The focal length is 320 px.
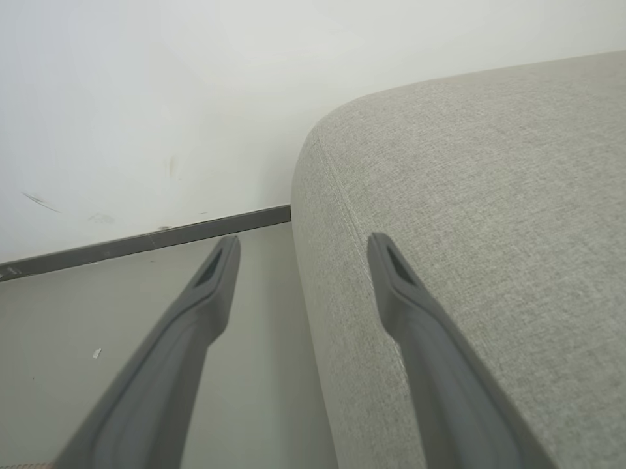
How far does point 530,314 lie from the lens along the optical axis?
0.425 ft

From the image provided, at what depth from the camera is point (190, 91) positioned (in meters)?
0.484

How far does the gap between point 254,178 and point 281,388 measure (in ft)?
1.212

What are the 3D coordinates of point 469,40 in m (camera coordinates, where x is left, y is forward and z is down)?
(-0.241, 0.510, -0.301)

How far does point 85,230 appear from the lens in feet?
2.023

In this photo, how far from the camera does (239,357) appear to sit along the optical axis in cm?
49.9

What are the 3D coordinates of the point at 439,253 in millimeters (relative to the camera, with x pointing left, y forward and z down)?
(-61, 160, 9)

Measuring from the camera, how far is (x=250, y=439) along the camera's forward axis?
1.376 ft

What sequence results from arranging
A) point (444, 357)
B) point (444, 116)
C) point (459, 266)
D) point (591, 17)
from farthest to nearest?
1. point (591, 17)
2. point (444, 116)
3. point (459, 266)
4. point (444, 357)

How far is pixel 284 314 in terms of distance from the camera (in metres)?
0.550

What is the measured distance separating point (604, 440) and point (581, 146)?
15.2 centimetres

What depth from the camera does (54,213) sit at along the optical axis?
577 mm

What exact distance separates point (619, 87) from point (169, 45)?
491mm

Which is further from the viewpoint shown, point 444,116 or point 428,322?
point 444,116

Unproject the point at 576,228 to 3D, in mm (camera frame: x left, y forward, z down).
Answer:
(-115, 148, -2)

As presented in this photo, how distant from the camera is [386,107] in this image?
0.273 m

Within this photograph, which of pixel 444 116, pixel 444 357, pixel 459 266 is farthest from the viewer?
pixel 444 116

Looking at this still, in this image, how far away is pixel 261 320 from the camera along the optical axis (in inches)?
21.38

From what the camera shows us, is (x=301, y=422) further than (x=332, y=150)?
Yes

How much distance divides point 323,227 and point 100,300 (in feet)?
1.864

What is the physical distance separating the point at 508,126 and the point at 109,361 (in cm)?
60.9

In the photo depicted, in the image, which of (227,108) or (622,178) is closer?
(622,178)

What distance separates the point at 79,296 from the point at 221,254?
682 mm
